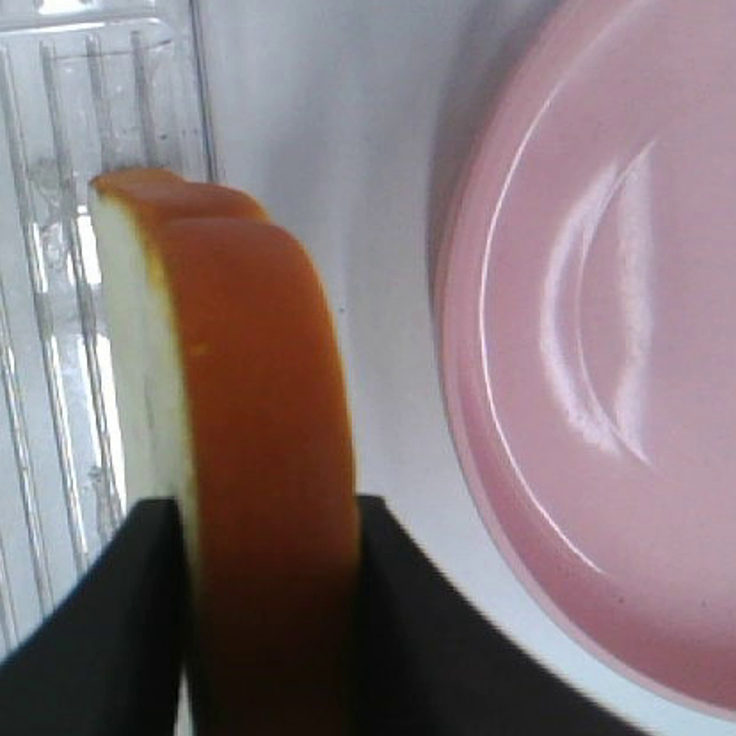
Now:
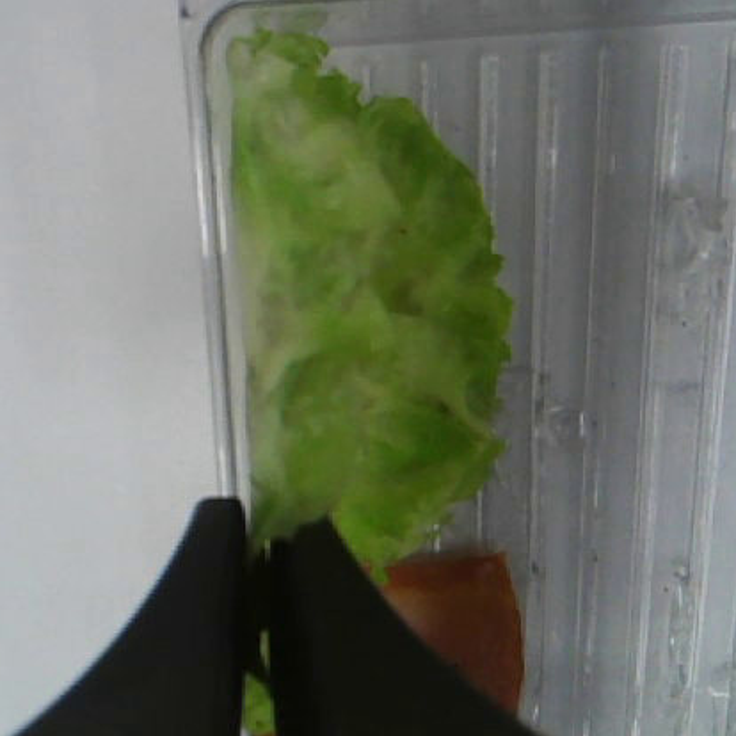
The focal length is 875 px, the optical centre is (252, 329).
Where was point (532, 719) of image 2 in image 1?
[7, 618]
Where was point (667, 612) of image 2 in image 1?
[93, 509]
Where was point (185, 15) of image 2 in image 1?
out of view
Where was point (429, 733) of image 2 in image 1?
on the gripper
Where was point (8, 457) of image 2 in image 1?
out of view
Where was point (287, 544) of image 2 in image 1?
on the gripper
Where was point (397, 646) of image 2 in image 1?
on the gripper
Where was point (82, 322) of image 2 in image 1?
out of view
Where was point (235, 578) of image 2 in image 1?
on the gripper
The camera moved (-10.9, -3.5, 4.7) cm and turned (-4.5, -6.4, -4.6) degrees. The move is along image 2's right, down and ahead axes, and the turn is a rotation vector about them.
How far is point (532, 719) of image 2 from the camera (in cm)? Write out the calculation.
In image 1: (7, 618)
Lens distortion: small
Without the rotation = (7, 618) rotated by (4.5, 6.4, 4.6) degrees = (95, 522)
Parallax in x = 95 - 532 = -437 px
Pixels from centre = 95 - 252 = -157 px
Depth = (focal length * move right - pixels from centre * move ahead) / parallax = (875 * (-10.9) - (-157) * 4.7) / (-437) = (-9537.5 - (-737.9)) / (-437) = -8799.6 / (-437) = 20.1 cm
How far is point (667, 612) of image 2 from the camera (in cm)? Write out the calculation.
In image 1: (93, 509)
Lens distortion: small
Without the rotation = (93, 509) rotated by (4.5, 6.4, 4.6) degrees = (183, 427)
Parallax in x = 183 - 667 = -484 px
Pixels from centre = 183 - 252 = -69 px
Depth = (focal length * move right - pixels from centre * move ahead) / parallax = (875 * (-10.9) - (-69) * 4.7) / (-484) = (-9537.5 - (-324.3)) / (-484) = -9213.2 / (-484) = 19.0 cm
